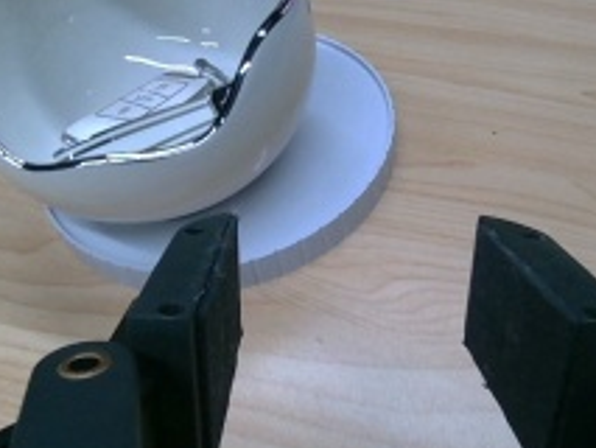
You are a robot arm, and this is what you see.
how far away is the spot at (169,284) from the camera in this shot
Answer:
84 millimetres
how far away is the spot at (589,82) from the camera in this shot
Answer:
297 millimetres
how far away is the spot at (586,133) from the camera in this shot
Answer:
276 millimetres
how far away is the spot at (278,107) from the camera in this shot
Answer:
213 millimetres
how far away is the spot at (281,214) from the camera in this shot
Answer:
248 millimetres
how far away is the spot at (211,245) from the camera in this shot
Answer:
96 millimetres
